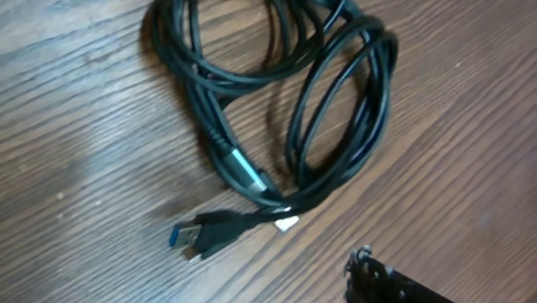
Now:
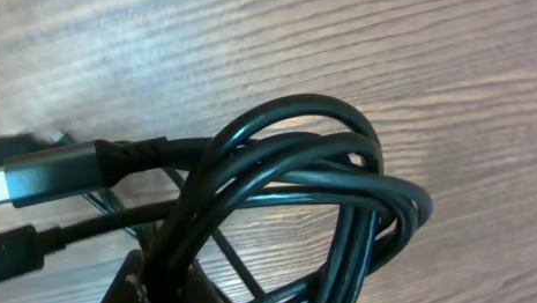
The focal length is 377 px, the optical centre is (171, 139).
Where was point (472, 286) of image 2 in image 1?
out of view
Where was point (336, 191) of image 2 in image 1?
on the gripper
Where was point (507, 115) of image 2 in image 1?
out of view
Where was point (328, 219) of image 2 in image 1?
out of view
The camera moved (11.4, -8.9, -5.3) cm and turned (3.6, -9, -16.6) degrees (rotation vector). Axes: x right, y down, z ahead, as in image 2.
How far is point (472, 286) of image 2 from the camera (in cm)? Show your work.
Same point in image 1: out of view, so can't triangulate
Depth ≈ 30.1 cm
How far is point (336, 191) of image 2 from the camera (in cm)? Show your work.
Same point in image 1: it moves with the camera, so can't triangulate
Depth ≈ 10.0 cm
